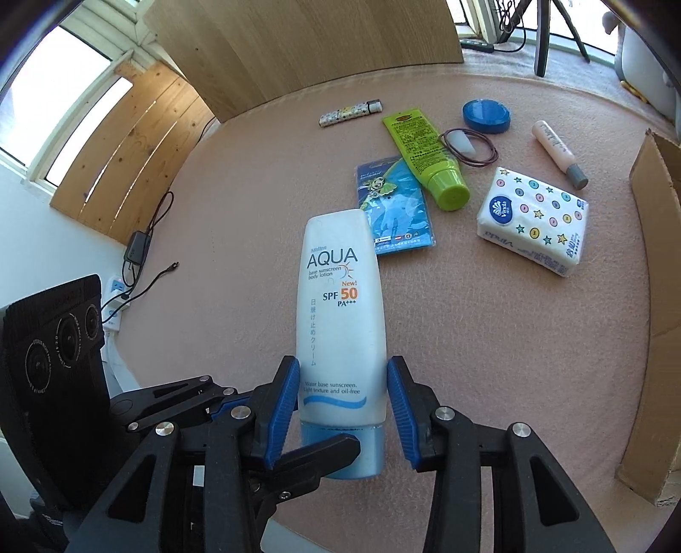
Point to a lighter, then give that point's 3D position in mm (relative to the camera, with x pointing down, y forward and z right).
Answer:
(351, 114), at (-221, 264, 12)

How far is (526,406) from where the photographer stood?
0.401 ft

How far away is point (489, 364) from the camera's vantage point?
0.142 metres

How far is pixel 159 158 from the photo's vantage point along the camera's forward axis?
0.459 metres

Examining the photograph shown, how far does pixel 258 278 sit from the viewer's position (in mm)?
251

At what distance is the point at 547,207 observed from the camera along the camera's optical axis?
4.85 inches

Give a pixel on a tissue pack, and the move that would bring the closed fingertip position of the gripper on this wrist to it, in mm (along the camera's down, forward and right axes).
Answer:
[534, 219], offset (-84, -3, 119)

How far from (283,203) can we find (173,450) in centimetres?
26.1

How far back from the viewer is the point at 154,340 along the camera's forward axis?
0.322 m

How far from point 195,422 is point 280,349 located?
0.109 metres

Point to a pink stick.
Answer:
(558, 153)

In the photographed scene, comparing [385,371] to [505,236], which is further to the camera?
[505,236]

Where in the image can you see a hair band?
(496, 154)

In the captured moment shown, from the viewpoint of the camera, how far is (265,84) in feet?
1.230

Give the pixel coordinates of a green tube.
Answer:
[426,157]

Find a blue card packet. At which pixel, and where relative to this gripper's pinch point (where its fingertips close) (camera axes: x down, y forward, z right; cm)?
(394, 208), offset (-10.6, 6.9, 4.1)

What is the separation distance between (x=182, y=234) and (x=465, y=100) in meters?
0.449

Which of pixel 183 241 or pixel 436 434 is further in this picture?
pixel 183 241

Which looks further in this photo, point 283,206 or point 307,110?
point 307,110

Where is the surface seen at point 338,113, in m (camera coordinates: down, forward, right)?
(-0.228, 0.272, -0.004)

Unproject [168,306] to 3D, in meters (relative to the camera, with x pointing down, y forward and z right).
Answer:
(0.015, 0.324, -0.253)

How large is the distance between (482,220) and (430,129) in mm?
124

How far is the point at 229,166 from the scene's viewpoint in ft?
1.223
